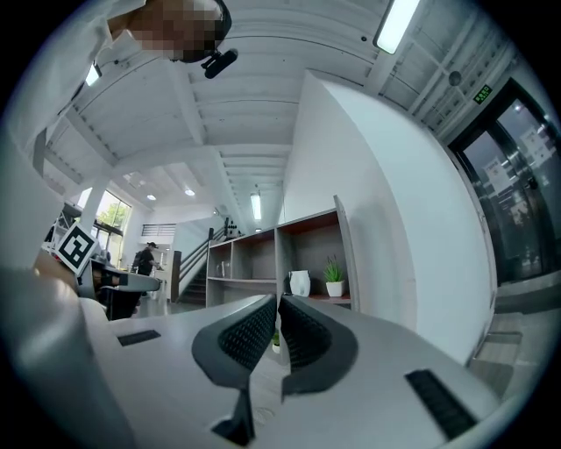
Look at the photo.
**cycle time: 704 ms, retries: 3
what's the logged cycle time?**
The cycle time is 704 ms.

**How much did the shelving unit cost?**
Can't tell from the photo.

**What's the camera's distance to the spot at <300, 283>?**
42 centimetres

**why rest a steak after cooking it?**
So it keeps more of its juices.

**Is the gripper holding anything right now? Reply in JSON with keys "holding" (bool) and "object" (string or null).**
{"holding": false, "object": null}

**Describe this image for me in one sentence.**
A fisheye wrist-camera view of a bright white indoor space, with dark gripper fingers in front, a shelf unit with a few items on it, a staircase behind and a person leaning in at the upper left.

